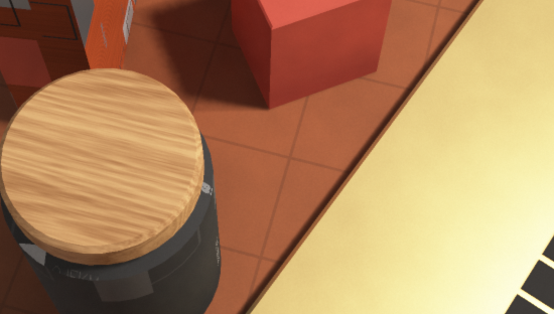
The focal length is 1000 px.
**Question:** Which of these two is further from the camera: the jar at (114, 205), the block at (308, 4)?
**Answer:** the block

**Question:** I'd like to know the distance between the block at (308, 4) and point (471, 16).
**Answer:** 10.7 centimeters

**Question:** Can you see whether point (441, 140) or point (146, 90) is farther from the camera?
**Answer:** point (441, 140)

